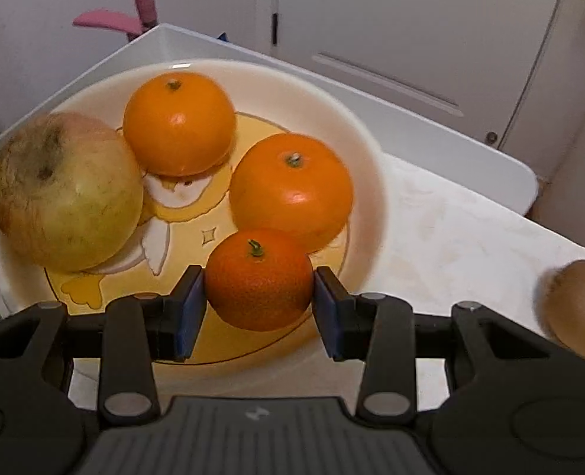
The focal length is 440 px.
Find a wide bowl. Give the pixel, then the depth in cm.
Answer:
(368, 164), 21.5 cm

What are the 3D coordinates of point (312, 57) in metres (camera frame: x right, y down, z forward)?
(0.064, -0.536, 1.241)

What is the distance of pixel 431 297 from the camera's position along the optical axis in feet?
0.683

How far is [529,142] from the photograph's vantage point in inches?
42.57

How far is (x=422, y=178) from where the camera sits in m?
0.246

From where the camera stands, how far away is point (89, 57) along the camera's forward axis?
28.95 inches

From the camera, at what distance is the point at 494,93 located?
1.028 metres

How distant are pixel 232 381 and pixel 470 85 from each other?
111.5 centimetres

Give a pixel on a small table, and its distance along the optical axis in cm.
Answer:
(457, 223), 23.2 cm

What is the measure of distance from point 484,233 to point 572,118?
100.1 cm

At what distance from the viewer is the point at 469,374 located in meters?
0.074

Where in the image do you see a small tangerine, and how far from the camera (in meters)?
[259,279], 0.124 meters

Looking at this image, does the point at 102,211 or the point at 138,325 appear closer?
the point at 138,325

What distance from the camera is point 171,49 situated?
10.63 inches

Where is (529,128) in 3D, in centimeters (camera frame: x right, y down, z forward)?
(65.0, -27.3, 104.6)

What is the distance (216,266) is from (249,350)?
61mm

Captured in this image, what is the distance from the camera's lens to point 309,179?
18.4 centimetres

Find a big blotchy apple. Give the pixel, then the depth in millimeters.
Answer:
[67,193], 152 millimeters

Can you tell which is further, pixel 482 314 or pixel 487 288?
pixel 487 288

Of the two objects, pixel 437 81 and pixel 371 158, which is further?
pixel 437 81

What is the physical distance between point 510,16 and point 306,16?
22.59 inches
